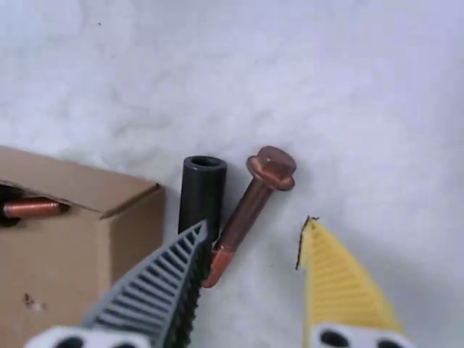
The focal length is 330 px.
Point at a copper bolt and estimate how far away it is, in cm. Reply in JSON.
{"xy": [255, 202], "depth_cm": 14.9}
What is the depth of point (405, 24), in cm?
12.4
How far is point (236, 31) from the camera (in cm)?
13.6
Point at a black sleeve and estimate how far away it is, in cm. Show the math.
Position in the image: (204, 190)
Opposite edges: (180, 196), (222, 200)
Size in the image = √((222 − 180)² + (200 − 196)²) = 42 px
Physical size ≈ 2.0 cm
Distance = focal length × physical size / size in the image = 330 × 2.0 / 42 = 15.7 cm
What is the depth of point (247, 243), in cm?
16.4
